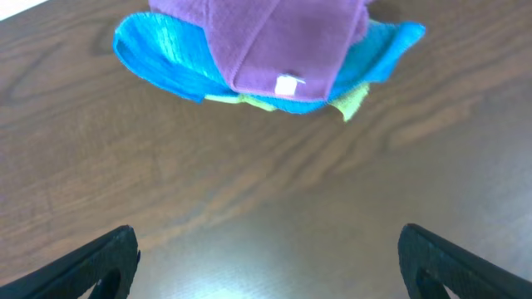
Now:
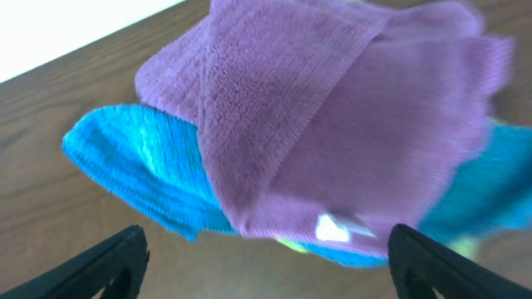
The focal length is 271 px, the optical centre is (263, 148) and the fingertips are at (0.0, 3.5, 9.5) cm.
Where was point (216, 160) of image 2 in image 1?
[216, 38]
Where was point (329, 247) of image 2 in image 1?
[282, 98]
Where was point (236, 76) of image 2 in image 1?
out of view
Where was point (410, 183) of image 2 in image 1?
[327, 55]
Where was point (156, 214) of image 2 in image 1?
[175, 89]
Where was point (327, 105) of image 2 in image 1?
[279, 6]
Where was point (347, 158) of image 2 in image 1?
[291, 39]
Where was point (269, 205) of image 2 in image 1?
[247, 72]
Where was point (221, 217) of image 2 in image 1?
[217, 87]
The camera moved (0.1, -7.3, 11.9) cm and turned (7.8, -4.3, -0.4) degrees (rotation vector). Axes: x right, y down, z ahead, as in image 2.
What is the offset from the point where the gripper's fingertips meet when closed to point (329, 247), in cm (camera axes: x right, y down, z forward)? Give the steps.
In image 1: (282, 98)
Lens distortion: small
Corrected for the turn = (282, 98) rotated by (-7.8, 4.3, 0.4) degrees = (302, 135)
Disparity in y = 135 - 247 = -112 px
Pixels from centre = 135 - 148 = -13 px
Depth = (focal length * move down - pixels from centre * move ahead) / disparity = (271 * (-7.3) - (-13) * 11.9) / (-112) = (-1978.3 - (-154.7)) / (-112) = -1823.6 / (-112) = 16.3 cm
Right of the camera = (x - centre x) * depth / focal length = (329 - 263) * 16.3 / 271 = 4.0 cm
Down from the camera = (y - centre y) * depth / focal length = (247 - 148) * 16.3 / 271 = 6.0 cm
Offset = (right, down, depth) - fingertips = (4.0, 6.0, 16.3) - (0.0, 3.5, 9.5) = (4.0, 2.5, 6.8) cm
Would the fingertips close on that exact spot? no
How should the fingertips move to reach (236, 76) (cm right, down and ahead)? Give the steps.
In image 1: out of view, so can't triangulate
Depth ~ 17.4 cm
Right of the camera = (x - centre x) * depth / focal length = (236 - 263) * 17.4 / 271 = -1.7 cm
Down from the camera = (y - centre y) * depth / focal length = (76 - 148) * 17.4 / 271 = -4.6 cm
Offset = (right, down, depth) - fingertips = (-1.7, -4.6, 17.4) - (0.0, 3.5, 9.5) = (-1.7, -8.1, 7.9) cm
Would the fingertips close on that exact spot? no
